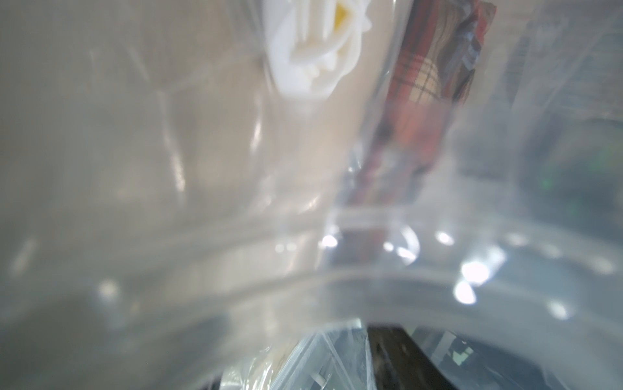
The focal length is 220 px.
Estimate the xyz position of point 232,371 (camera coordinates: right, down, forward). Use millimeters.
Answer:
(-43, 101, 129)

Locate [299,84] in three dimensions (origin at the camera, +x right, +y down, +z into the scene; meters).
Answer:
(-0.002, -0.035, 0.078)

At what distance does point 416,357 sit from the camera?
0.211 feet

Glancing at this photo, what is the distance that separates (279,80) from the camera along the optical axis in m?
0.07

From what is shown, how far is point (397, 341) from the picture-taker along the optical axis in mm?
70

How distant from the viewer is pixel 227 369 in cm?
12.1

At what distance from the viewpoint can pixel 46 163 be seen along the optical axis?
0.124 feet

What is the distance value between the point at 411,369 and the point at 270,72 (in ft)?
0.30

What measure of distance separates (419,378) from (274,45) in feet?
0.31

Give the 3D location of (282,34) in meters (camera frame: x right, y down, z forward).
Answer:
(-0.007, -0.042, 0.063)

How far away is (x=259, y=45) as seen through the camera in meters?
0.06

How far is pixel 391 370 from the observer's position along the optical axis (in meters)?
0.07

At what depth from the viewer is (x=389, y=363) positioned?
0.07 meters

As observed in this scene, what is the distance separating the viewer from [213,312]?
8.9 cm
